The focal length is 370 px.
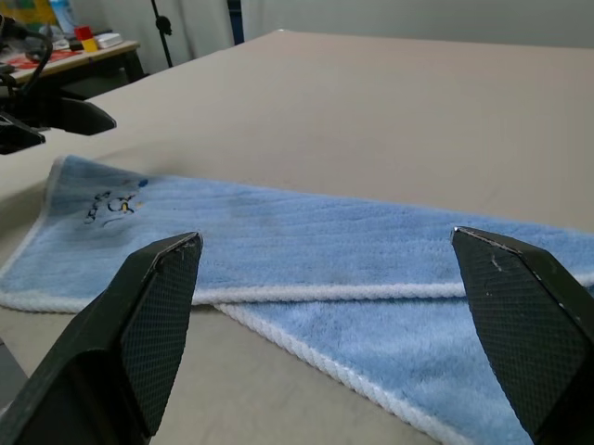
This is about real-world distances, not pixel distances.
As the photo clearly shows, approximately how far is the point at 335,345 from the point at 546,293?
0.464 feet

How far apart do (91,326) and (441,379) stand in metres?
0.162

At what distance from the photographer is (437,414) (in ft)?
0.530

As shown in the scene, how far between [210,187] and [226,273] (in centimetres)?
11.5

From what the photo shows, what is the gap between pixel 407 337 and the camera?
0.623 ft

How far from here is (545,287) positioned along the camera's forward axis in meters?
0.066

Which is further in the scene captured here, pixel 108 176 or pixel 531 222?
pixel 108 176

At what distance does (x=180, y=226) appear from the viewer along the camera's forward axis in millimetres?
295

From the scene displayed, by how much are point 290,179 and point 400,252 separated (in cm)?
13.9

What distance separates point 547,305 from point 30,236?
0.371 metres

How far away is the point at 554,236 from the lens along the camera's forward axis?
0.234m

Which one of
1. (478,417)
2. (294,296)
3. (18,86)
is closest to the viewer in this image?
(478,417)

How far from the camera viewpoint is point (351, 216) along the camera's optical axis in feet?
0.902

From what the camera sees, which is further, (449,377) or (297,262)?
(297,262)

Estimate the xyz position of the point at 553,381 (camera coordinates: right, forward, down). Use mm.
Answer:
(45, 64, 28)

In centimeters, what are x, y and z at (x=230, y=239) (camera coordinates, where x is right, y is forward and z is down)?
(-4.6, 27.3, 1.3)

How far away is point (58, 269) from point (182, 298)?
0.245m

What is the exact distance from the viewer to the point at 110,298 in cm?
6.4

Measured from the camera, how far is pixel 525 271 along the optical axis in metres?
0.071

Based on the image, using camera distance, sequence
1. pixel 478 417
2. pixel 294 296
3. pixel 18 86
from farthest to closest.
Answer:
pixel 18 86 → pixel 294 296 → pixel 478 417

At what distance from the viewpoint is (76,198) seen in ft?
1.124

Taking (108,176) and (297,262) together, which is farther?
(108,176)

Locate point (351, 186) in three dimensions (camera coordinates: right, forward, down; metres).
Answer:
(0.050, 0.319, -0.031)
